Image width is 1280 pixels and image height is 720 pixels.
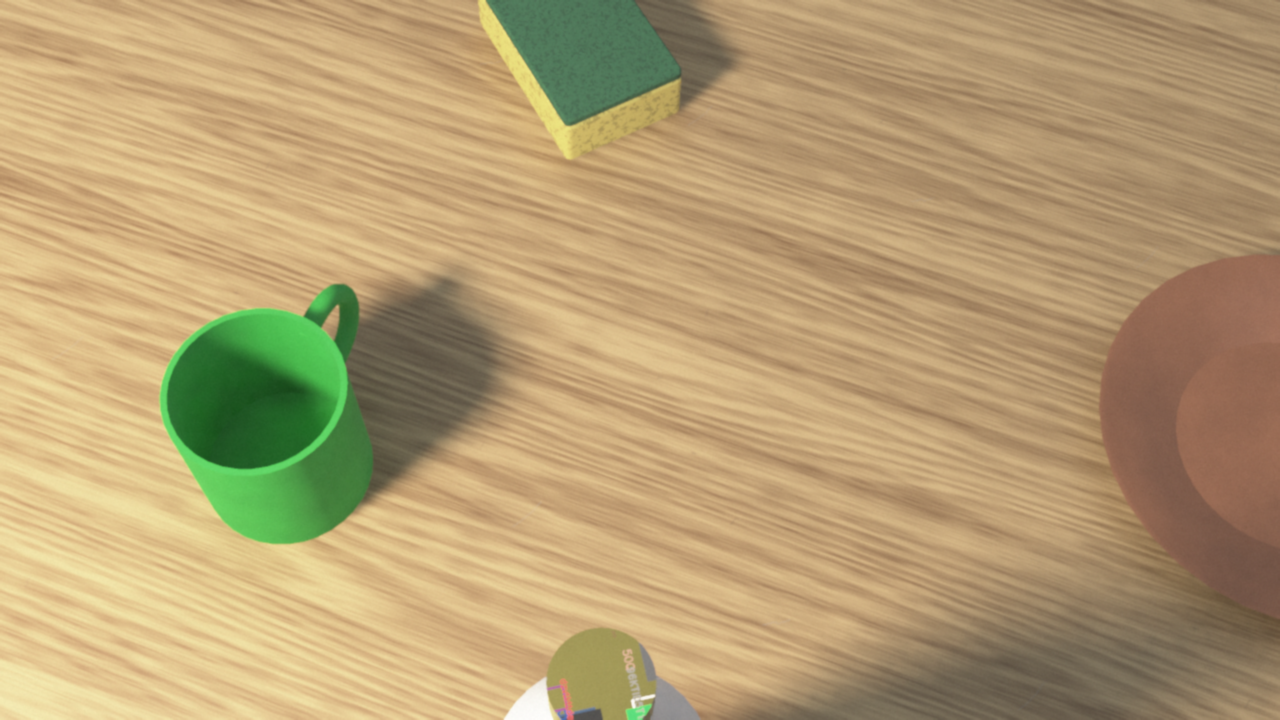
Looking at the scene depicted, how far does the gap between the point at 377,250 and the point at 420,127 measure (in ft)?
0.266

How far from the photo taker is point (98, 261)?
0.826 metres

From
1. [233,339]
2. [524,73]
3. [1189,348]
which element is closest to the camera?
[233,339]

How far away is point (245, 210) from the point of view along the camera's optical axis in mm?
842

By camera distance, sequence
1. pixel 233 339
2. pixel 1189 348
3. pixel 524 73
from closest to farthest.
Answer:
pixel 233 339 < pixel 1189 348 < pixel 524 73

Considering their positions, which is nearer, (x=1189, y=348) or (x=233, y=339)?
(x=233, y=339)

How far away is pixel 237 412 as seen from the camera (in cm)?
78.4

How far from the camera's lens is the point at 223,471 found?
0.681 metres

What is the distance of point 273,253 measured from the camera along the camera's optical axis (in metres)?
0.830

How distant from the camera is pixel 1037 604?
0.752m

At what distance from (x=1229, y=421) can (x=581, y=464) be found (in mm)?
328

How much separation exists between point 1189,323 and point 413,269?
1.325 feet

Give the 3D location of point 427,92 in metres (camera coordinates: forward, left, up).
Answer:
(0.879, 0.119, 0.150)

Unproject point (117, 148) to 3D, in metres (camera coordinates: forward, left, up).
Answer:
(0.858, 0.286, 0.116)

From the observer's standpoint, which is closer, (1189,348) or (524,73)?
(1189,348)

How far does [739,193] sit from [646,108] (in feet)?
0.225

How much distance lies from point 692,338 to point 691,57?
0.591 feet

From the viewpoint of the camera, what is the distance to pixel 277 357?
755mm

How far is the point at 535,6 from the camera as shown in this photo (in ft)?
2.821

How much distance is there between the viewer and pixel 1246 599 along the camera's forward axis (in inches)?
28.88

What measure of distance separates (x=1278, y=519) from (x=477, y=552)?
1.286ft

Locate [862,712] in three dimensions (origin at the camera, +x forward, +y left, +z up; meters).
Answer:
(0.727, -0.103, -0.163)
